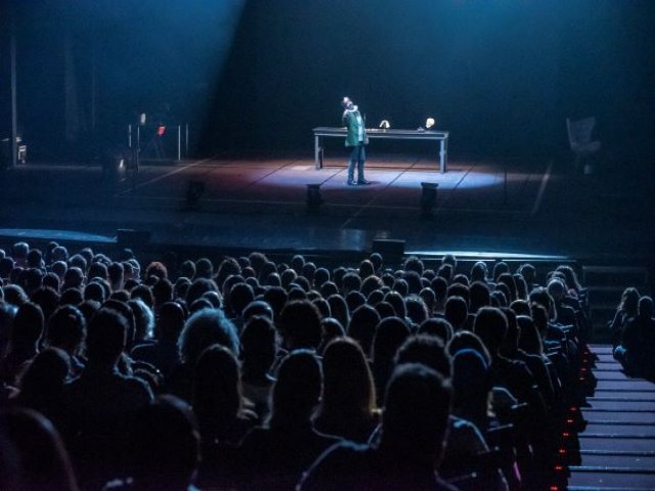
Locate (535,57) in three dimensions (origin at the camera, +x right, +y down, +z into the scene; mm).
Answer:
(4946, -4460, 24688)

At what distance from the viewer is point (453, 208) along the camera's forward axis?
16531 millimetres

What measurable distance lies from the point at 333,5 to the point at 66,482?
949 inches

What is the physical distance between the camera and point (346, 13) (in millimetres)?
25609

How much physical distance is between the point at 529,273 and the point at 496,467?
6663 millimetres

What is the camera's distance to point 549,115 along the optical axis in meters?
24.7

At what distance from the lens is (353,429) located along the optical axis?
3.72 metres

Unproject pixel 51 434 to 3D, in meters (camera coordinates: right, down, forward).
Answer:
(-0.62, 0.43, 2.34)

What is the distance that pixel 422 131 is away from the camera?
2056 cm

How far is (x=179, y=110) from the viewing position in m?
25.6

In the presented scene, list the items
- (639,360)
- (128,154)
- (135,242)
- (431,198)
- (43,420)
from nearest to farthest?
1. (43,420)
2. (639,360)
3. (135,242)
4. (431,198)
5. (128,154)

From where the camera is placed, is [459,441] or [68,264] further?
[68,264]

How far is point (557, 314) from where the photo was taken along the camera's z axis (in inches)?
338

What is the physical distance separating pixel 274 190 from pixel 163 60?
8.70 metres

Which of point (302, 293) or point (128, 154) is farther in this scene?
point (128, 154)

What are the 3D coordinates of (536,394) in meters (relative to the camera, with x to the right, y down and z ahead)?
(1.01, 0.72, 5.00)

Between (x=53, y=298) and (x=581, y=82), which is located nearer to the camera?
(x=53, y=298)

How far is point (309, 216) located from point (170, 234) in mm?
2293

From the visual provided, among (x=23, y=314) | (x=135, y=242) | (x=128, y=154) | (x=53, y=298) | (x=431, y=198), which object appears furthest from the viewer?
(x=128, y=154)

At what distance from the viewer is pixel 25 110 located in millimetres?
24547

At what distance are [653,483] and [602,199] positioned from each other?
12.1 m

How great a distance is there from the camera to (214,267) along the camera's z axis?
43.0 ft

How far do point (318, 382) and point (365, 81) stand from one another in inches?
895
